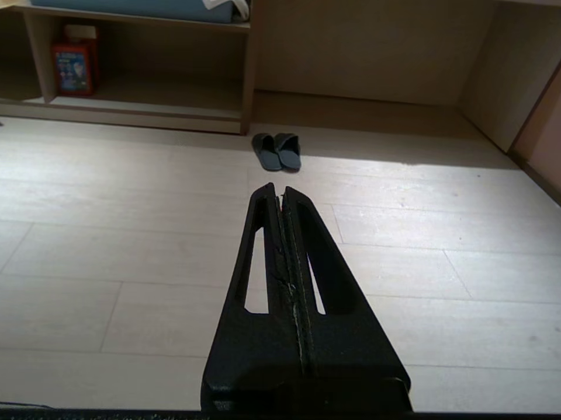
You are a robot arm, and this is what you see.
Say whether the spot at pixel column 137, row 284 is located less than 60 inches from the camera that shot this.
Yes.
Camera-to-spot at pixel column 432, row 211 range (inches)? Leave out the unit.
52.4
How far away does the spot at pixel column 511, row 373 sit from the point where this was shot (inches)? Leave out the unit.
34.1
